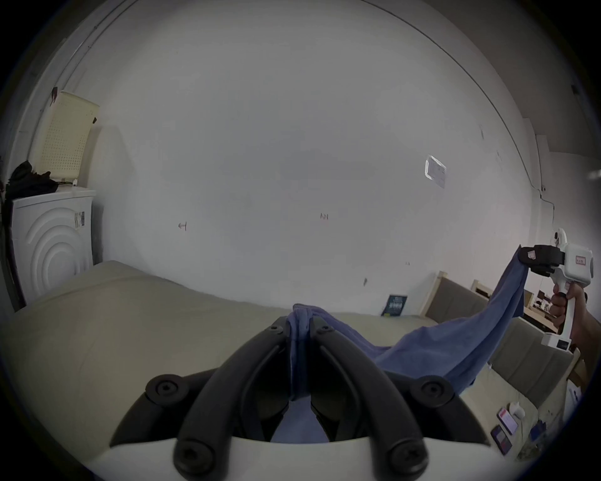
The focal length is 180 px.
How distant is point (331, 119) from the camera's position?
73.7 cm

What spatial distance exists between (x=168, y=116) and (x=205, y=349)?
1.070m

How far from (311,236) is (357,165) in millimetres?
422

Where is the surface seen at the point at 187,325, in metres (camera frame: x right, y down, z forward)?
(-0.387, 0.287, 0.482)

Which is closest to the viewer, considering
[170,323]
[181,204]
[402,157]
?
[170,323]

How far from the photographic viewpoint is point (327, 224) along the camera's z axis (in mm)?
841

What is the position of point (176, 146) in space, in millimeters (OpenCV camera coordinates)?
(-609, -464, 649)

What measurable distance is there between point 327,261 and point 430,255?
76.3 cm

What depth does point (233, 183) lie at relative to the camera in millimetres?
736

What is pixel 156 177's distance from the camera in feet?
2.172

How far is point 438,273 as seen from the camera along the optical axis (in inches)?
39.63

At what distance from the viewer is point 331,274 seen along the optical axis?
89.4 centimetres

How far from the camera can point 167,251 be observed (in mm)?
739

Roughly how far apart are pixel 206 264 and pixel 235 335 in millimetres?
404

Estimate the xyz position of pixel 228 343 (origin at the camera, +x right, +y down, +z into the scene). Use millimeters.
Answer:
(-233, 328, 479)

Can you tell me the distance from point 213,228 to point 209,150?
369 millimetres

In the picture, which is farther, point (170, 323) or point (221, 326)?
point (221, 326)

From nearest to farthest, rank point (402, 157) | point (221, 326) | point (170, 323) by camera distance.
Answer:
point (170, 323) < point (221, 326) < point (402, 157)

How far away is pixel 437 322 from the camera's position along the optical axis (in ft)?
2.819

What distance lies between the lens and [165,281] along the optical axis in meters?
0.669

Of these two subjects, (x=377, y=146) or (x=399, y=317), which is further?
(x=399, y=317)

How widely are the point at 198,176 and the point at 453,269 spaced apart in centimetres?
182.8
